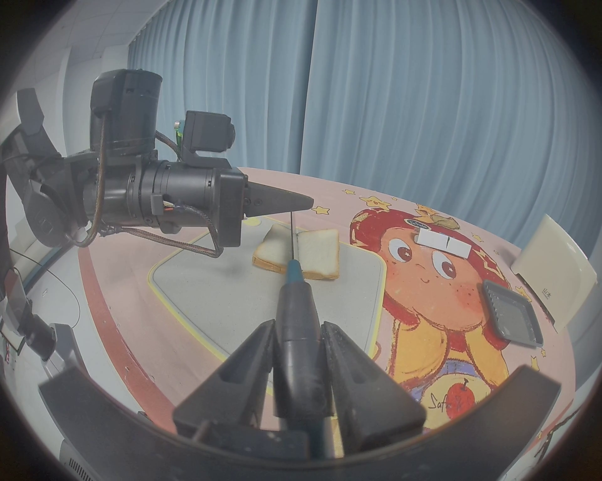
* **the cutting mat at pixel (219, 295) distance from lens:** 15 cm
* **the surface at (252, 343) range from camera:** 7 cm
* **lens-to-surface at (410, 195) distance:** 83 cm
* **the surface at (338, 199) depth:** 38 cm
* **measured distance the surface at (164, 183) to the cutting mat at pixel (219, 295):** 11 cm
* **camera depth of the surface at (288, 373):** 6 cm
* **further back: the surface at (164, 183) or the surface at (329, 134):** the surface at (329, 134)
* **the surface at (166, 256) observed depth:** 19 cm
